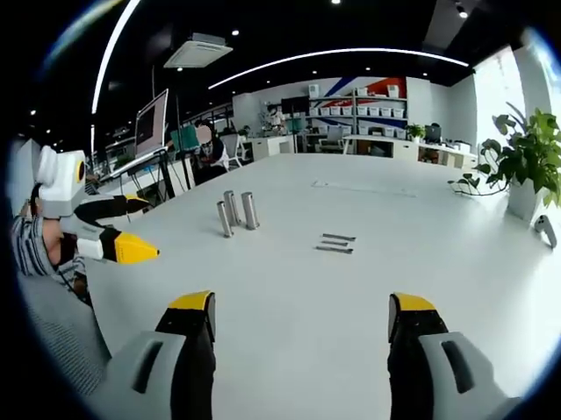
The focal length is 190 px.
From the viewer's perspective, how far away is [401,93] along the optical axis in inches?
137.89

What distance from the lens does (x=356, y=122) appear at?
168.76 inches

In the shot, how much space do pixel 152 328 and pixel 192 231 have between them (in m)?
0.221

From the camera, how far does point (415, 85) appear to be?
123.05 inches

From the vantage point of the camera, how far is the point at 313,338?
0.447 feet

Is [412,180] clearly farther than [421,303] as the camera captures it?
Yes

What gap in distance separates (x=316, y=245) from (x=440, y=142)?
3.775 meters

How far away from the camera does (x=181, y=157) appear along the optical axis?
164.4 centimetres

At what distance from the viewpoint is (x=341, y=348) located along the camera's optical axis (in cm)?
12.1

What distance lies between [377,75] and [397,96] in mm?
925

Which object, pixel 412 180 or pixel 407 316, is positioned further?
pixel 412 180

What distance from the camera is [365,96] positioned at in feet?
12.751

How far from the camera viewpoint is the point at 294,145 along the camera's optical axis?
3955 millimetres

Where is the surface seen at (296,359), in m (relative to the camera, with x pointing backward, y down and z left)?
(-0.118, 0.125, -0.011)

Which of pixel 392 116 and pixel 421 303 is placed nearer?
pixel 421 303

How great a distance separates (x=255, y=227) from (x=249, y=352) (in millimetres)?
222

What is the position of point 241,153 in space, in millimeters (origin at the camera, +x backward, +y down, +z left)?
(-3699, -1186, 811)

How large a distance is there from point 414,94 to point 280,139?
3908mm

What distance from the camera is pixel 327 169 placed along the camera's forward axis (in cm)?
68.2

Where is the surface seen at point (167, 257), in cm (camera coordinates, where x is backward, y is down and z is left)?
(-26.8, 7.9, 19.4)

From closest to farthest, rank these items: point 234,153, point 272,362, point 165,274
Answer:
point 272,362, point 165,274, point 234,153

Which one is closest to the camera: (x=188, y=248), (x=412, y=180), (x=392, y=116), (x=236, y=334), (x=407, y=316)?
(x=407, y=316)

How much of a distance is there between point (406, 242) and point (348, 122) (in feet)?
16.834
